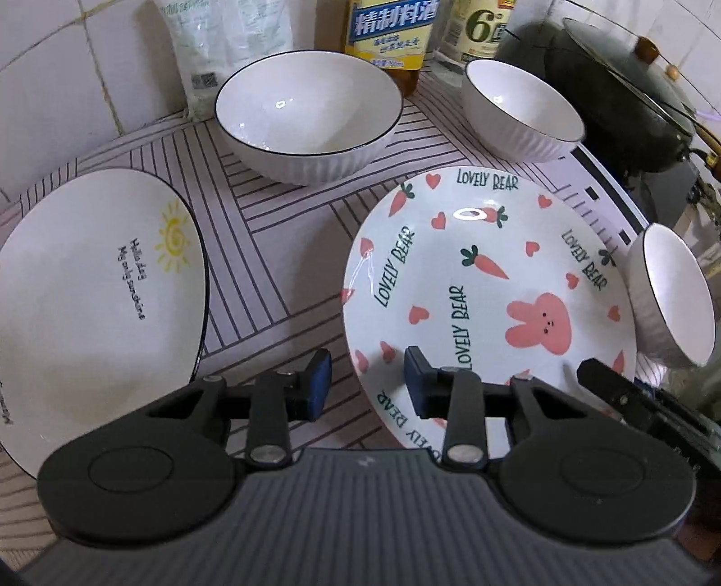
Prompt: If I'm looking through this camera, how far away is the white sun plate located at (x=94, y=288)? Give it in meters.
Response: About 0.156 m

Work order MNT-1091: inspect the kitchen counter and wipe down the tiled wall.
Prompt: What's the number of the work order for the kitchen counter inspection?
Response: The work order number is MNT-1091.

Prompt: Depth-wise, which is further back, the spot at (x=529, y=436) or the spot at (x=326, y=279)?
Response: The spot at (x=326, y=279)

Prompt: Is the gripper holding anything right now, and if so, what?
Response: Nothing visible between the jaws

Prompt: How far from the camera would you say the plastic bag located at (x=225, y=45) is? Give it in meters.
Response: About 0.168 m

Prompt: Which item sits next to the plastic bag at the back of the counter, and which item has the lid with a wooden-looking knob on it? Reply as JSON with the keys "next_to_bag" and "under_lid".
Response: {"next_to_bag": "white bowl with a dark rim", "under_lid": "dark pan"}

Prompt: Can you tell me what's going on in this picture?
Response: Black gripper parts reach over a kitchen counter set with two decorated plates and three white bowls, with a plastic bag, bottles and a dark lidded pan at the back.

Prompt: What distance is the spot at (x=143, y=375) from the camera at? Give it in meters.
Response: About 0.141 m

